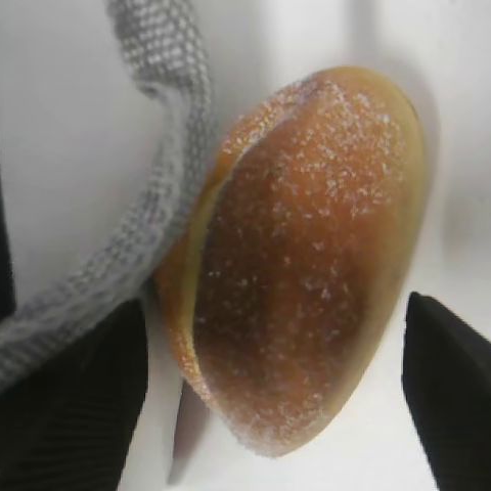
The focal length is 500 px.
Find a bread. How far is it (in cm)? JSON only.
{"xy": [297, 256], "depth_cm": 11.0}
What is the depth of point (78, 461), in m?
0.082
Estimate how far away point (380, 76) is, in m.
0.138
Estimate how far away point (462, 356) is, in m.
0.089
